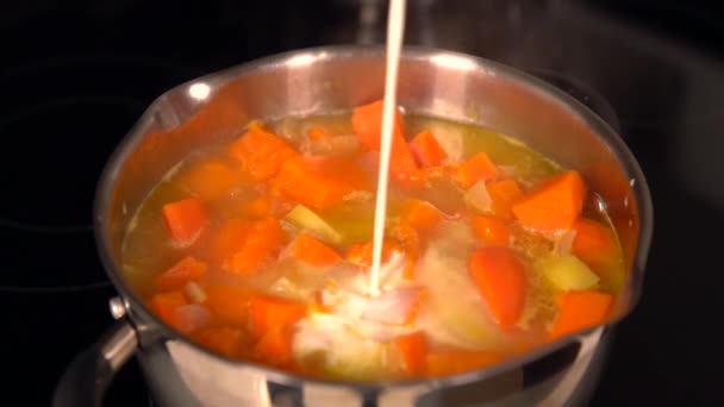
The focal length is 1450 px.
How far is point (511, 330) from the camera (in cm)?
51.3
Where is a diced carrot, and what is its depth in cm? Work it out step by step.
Pixel: (320, 180)
Opposite edges: (274, 181), (368, 179)
Apparent span = √((368 − 274)² + (181 − 179)²) = 94 px
Physical span ≈ 3.7 cm
Distance from the camera = focal length × physical span ÷ apparent span = 1450 × 3.7 ÷ 94 = 57.1 cm
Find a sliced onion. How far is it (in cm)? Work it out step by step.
Pixel: (393, 306)
Opposite edges: (362, 317), (420, 296)
Apparent span = √((420 − 362)² + (317 − 296)²) = 62 px
Physical span ≈ 2.2 cm
Distance from the camera = focal length × physical span ÷ apparent span = 1450 × 2.2 ÷ 62 = 51.5 cm
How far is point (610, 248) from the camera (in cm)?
54.9
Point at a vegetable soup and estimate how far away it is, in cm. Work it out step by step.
Pixel: (312, 248)
Opposite edges: (126, 244), (619, 255)
Apparent span = √((619 − 126)² + (255 − 244)²) = 493 px
Physical span ≈ 18.5 cm
Distance from the camera = focal length × physical span ÷ apparent span = 1450 × 18.5 ÷ 493 = 54.4 cm
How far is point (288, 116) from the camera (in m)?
0.607
